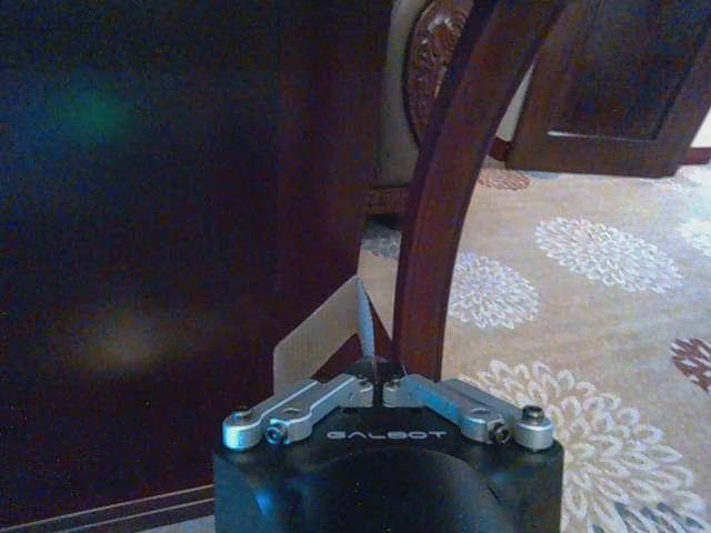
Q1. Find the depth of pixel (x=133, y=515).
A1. 60.8 centimetres.

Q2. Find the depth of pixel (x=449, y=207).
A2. 51.2 centimetres.

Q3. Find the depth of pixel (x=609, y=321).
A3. 109.8 centimetres.

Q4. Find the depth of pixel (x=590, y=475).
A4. 73.1 centimetres.

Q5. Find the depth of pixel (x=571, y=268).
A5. 129.3 centimetres.

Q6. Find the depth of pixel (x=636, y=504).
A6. 69.7 centimetres.

